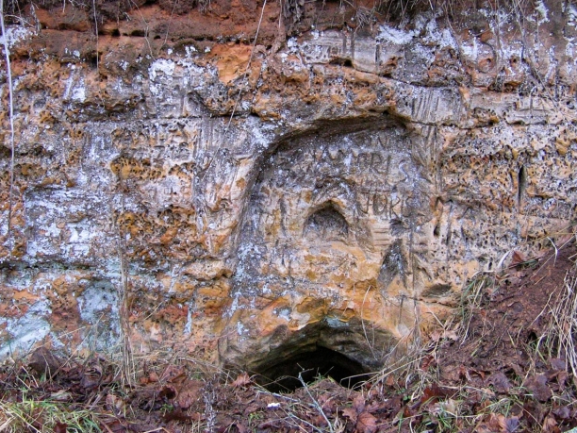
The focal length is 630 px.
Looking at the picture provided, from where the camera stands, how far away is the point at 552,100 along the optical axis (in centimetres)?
294

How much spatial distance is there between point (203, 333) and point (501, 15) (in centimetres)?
206

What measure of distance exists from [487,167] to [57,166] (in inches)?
79.7

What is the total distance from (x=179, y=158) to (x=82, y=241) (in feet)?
2.04

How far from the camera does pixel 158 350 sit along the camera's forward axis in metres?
3.11

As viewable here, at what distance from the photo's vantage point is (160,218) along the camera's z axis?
2992 mm

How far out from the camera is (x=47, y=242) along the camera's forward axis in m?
2.99

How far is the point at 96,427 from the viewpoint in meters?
2.55

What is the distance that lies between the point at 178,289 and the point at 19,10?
4.81ft

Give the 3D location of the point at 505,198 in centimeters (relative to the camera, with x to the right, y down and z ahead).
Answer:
(103, -9, 302)

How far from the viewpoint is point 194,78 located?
112 inches

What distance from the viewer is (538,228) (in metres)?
3.04

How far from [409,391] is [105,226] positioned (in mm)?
1604

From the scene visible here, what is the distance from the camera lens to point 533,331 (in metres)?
2.82

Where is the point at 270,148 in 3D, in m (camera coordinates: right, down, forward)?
(-0.09, -0.32, 3.00)

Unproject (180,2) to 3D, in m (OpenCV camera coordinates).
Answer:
(-0.48, -0.95, 2.79)

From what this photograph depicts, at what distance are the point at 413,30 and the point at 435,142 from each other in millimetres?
523

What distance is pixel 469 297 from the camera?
3.06 m
